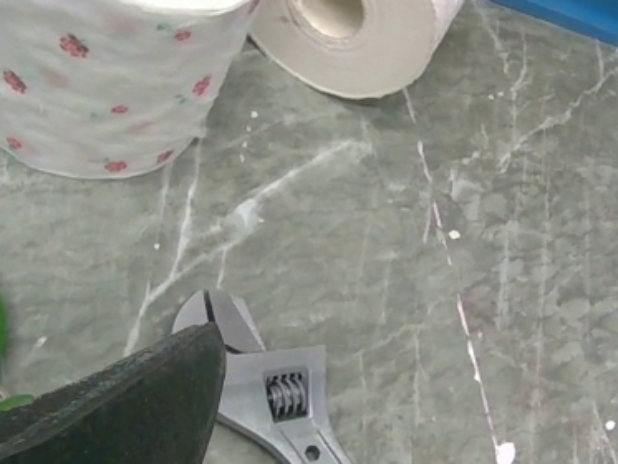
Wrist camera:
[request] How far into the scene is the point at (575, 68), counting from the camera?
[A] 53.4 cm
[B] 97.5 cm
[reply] [A] 53.4 cm
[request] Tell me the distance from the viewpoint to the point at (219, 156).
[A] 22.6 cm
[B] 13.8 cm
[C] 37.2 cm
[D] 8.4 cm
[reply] [C] 37.2 cm
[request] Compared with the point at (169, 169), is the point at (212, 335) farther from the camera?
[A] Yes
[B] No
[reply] [B] No
